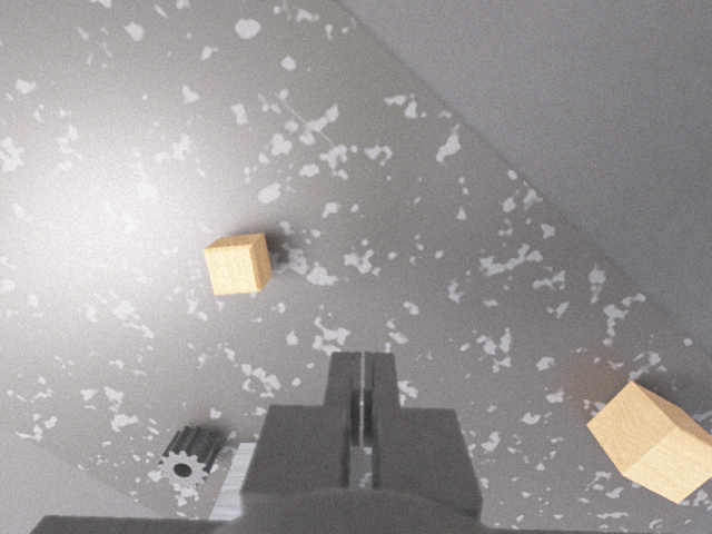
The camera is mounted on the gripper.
How far off is the point at (48, 118) from the cube at (238, 264)? Answer in a sentence. Answer: The direct distance between the cube at (238, 264) and the point at (48, 118) works out to 9.4 cm.
What distance is the point at (540, 487) from the camera at? Answer in a sentence. Answer: The camera sees the point at (540, 487) at a depth of 20.4 cm.
Can you see whether the gear at (191, 453) or the point at (340, 237) is farther from the camera? Answer in a sentence. Answer: Of the gear at (191, 453) and the point at (340, 237), the more distant from the viewpoint is the gear at (191, 453).
How far does the point at (695, 49) lie from the point of view of this shot? Answer in a sentence. Answer: The point at (695, 49) sits 13.3 cm from the camera.
camera to the point at (48, 118) distance pls
Answer in a sentence. Answer: Measured from the camera, the point at (48, 118) is 14.9 cm away.
is the cube at (238, 264) further away than 9 cm from cam
Return a boolean. Answer: true
How far away does the point at (585, 423) sit from the point where this was shot? Answer in a sentence. Answer: The point at (585, 423) sits 18.8 cm from the camera.
